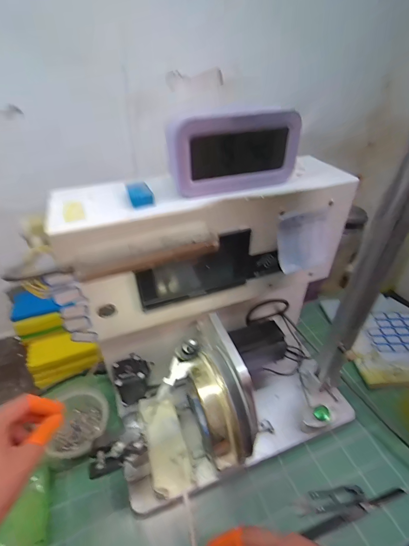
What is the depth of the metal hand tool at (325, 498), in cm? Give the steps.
Edge pixels: (294, 506), (365, 494)
Physical span parallel to the image plane ≈ 9.3 cm
Apparent span = sqrt((365 - 294)^2 + (506 - 494)^2) = 72 px
Focal length ≈ 290 px
Depth = focal length * physical span / apparent span = 290 * 9.3 / 72 = 37.5 cm
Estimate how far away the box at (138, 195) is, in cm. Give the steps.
Edge pixels: (137, 182), (143, 207)
Physical span parallel to the image plane ≈ 2.7 cm
Apparent span = sqrt((143 - 137)^2 + (207 - 182)^2) = 26 px
Depth = focal length * physical span / apparent span = 290 * 2.7 / 26 = 30.1 cm
